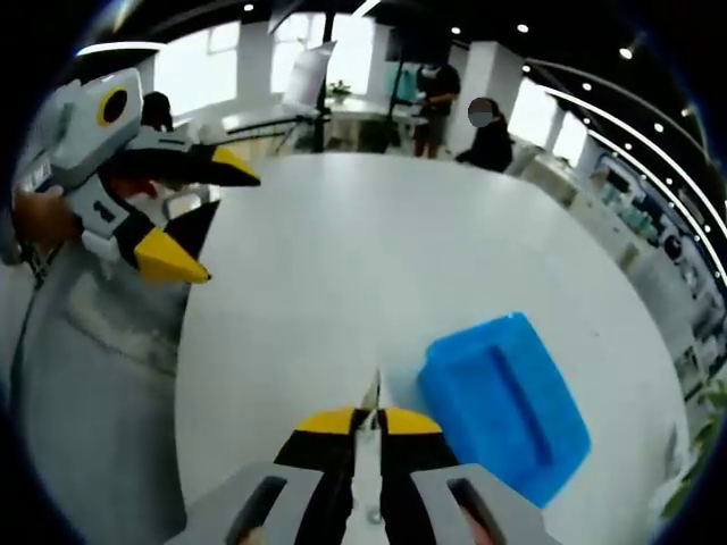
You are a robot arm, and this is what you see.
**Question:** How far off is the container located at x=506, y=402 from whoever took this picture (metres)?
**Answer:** 0.194

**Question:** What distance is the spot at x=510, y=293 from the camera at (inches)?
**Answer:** 12.1

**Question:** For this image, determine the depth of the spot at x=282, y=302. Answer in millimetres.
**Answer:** 247

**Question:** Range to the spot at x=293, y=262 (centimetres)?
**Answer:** 29.0

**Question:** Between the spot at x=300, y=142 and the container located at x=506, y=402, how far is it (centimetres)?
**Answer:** 224.0

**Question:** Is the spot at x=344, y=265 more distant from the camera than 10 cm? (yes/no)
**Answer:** Yes

